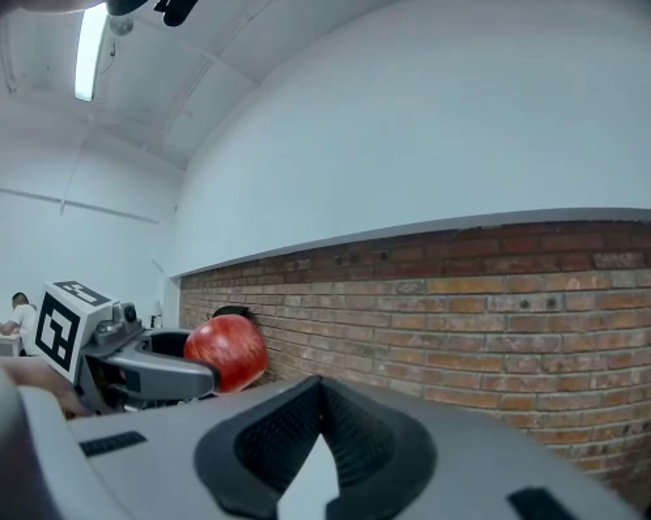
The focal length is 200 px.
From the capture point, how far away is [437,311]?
555 mm

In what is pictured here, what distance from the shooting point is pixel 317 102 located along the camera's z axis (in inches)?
34.93

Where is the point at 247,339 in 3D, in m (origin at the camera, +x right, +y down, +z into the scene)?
(-0.070, 0.069, 0.161)

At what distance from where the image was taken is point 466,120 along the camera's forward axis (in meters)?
0.467

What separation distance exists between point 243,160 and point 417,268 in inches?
49.41

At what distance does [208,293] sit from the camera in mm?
1546

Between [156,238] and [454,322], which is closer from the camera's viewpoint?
[454,322]

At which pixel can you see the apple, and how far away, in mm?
(226, 350), 144 mm

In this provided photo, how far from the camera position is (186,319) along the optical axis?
1.875 m

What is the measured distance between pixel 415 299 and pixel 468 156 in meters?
0.463

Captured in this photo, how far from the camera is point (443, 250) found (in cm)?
58.0

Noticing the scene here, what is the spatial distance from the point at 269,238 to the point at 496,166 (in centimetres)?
85.8

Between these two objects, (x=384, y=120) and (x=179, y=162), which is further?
(x=179, y=162)

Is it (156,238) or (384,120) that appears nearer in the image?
(384,120)

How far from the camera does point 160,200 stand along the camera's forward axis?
2.121m

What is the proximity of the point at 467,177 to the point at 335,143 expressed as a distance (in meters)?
0.514

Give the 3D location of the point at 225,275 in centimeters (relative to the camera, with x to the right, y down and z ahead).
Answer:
(-74.3, 10.0, 138.5)

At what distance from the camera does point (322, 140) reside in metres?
0.801
